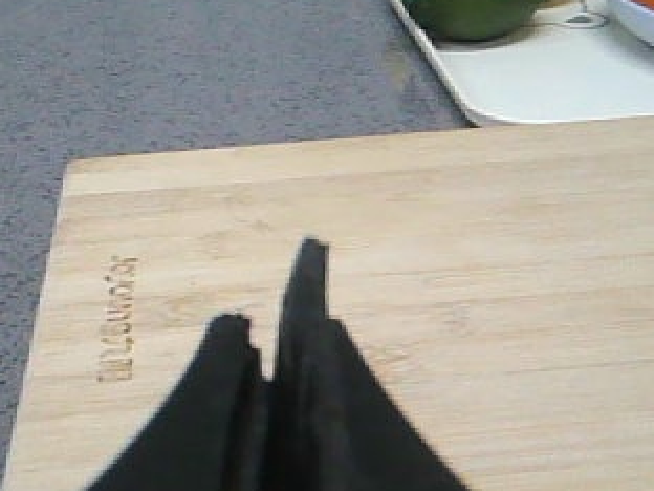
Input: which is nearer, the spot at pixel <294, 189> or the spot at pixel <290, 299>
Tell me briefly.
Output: The spot at pixel <290, 299> is closer to the camera.
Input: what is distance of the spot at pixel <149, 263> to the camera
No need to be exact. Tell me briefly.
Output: Roughly 35cm from the viewpoint.
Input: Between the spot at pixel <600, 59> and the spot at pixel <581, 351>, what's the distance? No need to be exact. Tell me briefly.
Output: Straight line: 29cm.
